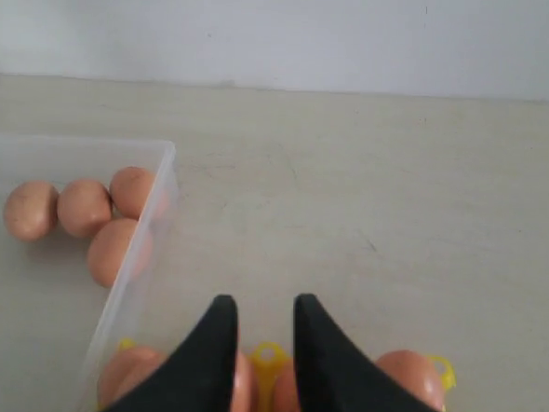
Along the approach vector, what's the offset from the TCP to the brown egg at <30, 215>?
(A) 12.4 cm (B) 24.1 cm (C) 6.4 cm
(B)

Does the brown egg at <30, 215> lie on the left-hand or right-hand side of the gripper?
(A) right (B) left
(B)

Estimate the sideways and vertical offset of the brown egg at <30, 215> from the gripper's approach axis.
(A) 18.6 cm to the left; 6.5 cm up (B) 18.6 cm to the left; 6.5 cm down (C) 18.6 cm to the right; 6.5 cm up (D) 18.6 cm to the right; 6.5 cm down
(B)

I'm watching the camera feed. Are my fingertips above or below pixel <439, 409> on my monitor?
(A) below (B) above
(B)

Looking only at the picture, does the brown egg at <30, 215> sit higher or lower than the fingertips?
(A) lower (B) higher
(B)

